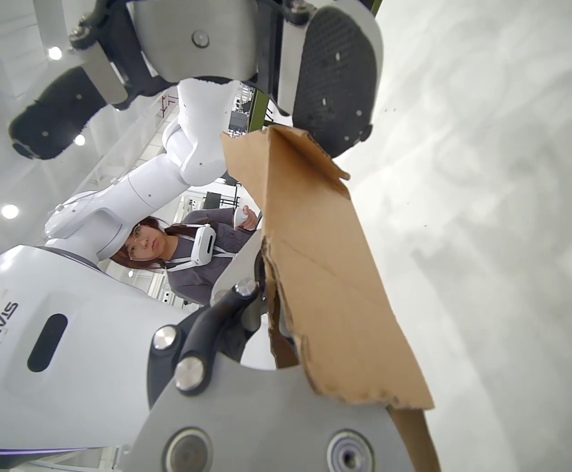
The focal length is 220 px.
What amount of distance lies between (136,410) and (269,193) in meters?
0.391

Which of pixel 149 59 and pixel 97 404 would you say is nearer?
pixel 149 59

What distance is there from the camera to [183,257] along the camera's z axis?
35.04 inches

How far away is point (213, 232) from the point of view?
0.904 metres

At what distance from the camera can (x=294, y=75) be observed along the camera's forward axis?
91 mm

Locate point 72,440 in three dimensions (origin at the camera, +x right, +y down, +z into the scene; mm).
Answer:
(-262, 273, 236)

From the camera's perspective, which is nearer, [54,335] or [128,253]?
[54,335]

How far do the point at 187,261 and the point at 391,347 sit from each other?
2.963ft

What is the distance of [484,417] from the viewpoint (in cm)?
16.4

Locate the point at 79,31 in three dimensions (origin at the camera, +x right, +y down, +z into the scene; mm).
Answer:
(-79, -79, 75)

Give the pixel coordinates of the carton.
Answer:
[322,268]

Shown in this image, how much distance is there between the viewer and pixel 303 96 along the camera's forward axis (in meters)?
0.096

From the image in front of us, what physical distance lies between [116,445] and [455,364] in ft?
1.536

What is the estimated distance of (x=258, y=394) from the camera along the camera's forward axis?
55 millimetres

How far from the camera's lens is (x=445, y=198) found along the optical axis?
237 mm

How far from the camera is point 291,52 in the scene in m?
0.084

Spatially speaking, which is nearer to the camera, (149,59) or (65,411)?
(149,59)

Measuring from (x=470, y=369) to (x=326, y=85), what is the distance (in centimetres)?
27.7
